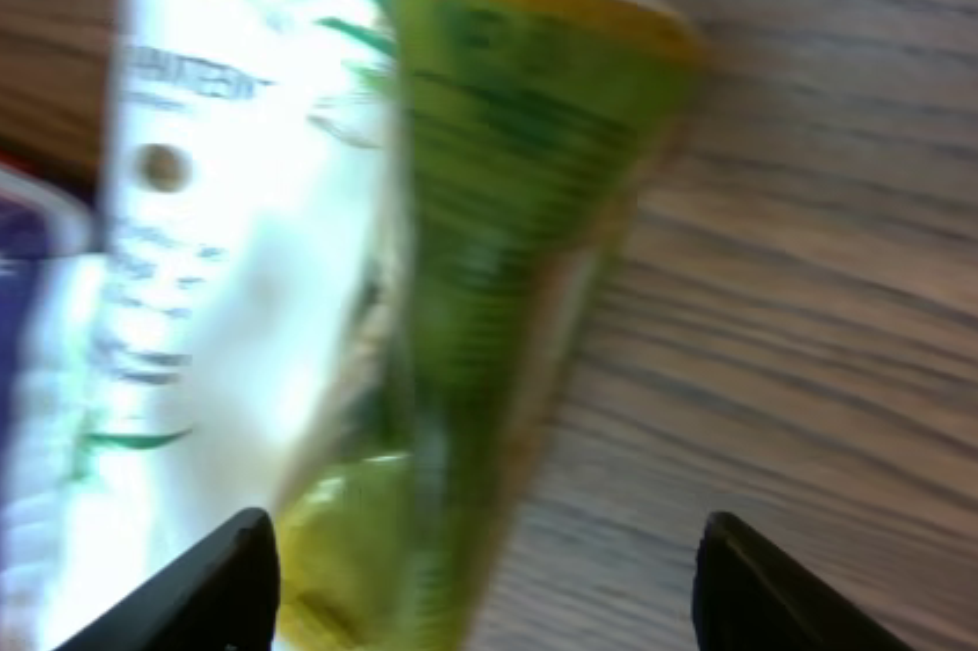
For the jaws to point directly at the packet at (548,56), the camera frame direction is up.
